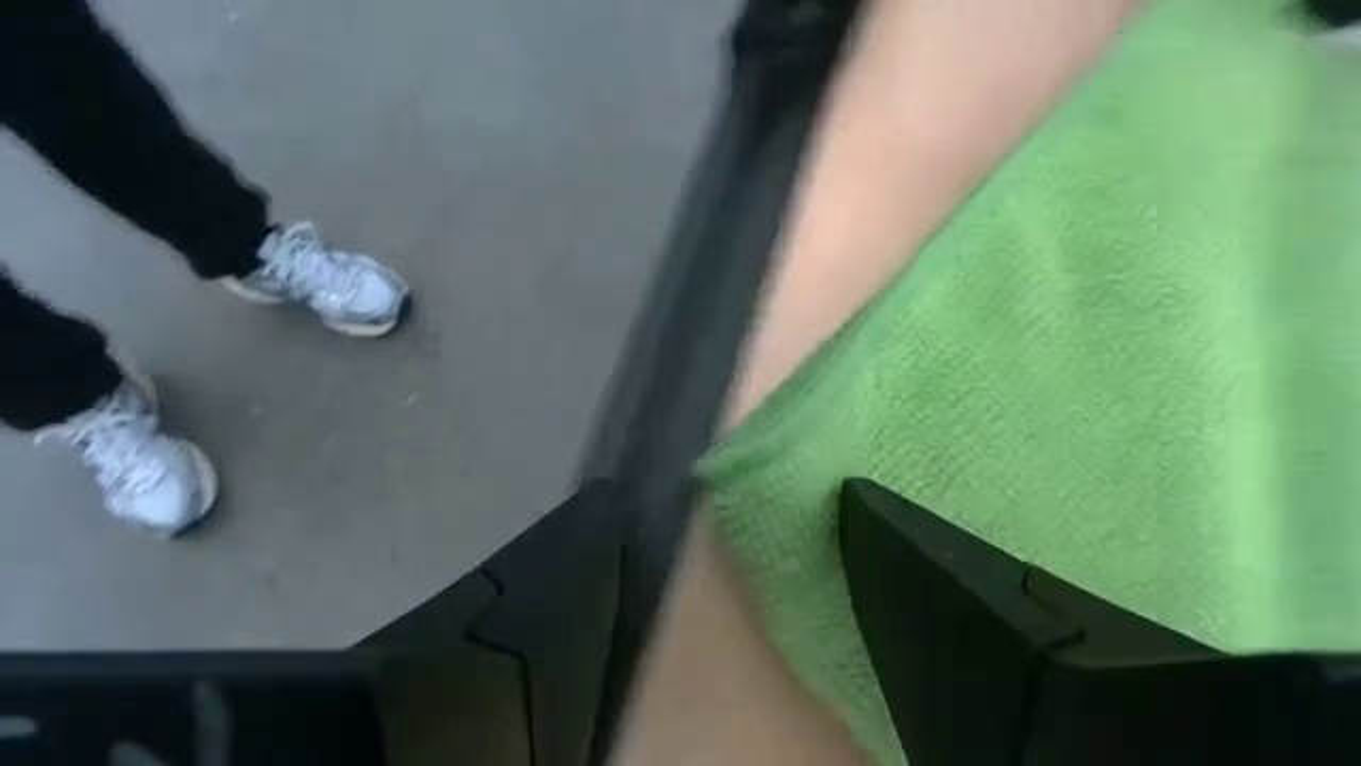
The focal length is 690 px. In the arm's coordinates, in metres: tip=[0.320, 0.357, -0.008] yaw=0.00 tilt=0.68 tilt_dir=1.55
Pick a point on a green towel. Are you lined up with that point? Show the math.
Green towel: at (1089, 384)
Spot straight below the gripper: (740, 506)
Gap right in the image ≈ 0.063 m
Gap up in the image ≈ 0.022 m
Image right, in the arm's axes = (cos(yaw), sin(yaw)) = (cos(0.00), sin(0.00)) = (1.000, 0.000)
Image up, in the arm's axes = (-sin(yaw), cos(yaw)) = (0.000, 1.000)
Move = gap right × image right + gap up × image up = 0.063 × (1.000, 0.000) + 0.022 × (0.000, 1.000) = (0.063, 0.022) m
Target = tip + move = (0.320, 0.357) + (0.063, 0.022) = (0.383, 0.379) m
Distance to move = √(0.063² + 0.022²) = 0.067 m
Lined up (within 0.02 m)? 0.067 ≥ 0.02, so no
